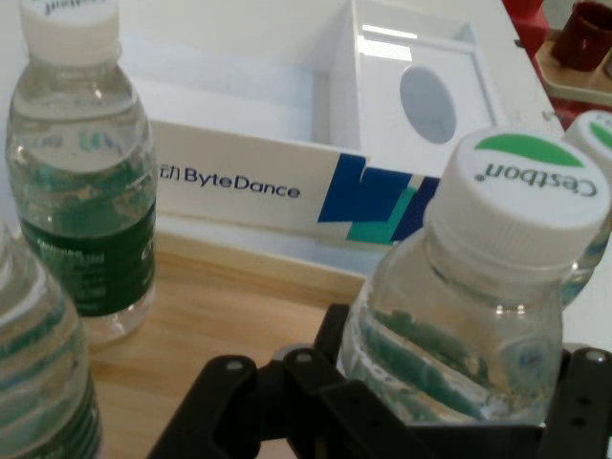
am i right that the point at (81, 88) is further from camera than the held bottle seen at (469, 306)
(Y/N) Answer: Y.
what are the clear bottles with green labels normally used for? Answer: they're normally used for holding drinking water.
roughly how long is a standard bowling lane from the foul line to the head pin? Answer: it's about 18 metres, or 60 feet, long.
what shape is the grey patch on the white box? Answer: it's an oval.
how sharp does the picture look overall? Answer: a bit soft and blurry
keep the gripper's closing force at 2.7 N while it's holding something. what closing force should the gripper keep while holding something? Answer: it should keep a closing force of 2.7 N.
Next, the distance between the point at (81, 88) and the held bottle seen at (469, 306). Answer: 154 millimeters.
